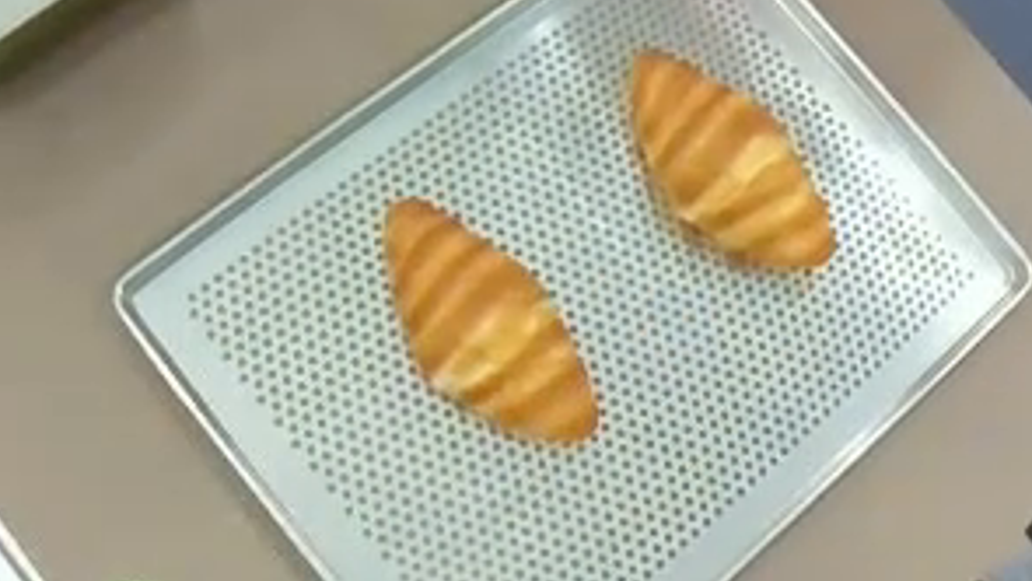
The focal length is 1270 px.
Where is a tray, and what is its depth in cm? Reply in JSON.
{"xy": [484, 544], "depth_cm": 61.1}
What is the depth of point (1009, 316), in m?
0.689
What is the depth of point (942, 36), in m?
0.734
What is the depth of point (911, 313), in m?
0.680
